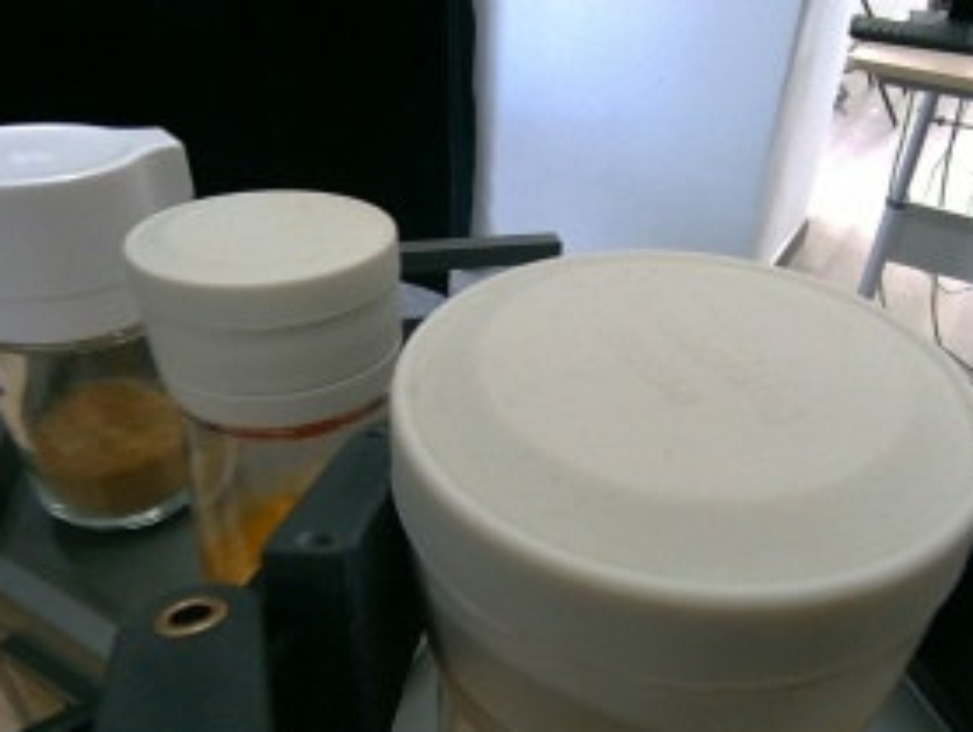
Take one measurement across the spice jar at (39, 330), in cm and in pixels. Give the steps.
Physical span ≈ 12.3 cm
Opposite edges: (36, 494), (45, 123)
Span in the image = √((45 − 36)² + (494 − 123)²) = 371 px
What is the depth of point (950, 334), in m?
1.989
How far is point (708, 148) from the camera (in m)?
1.622
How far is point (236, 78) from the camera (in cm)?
138.2
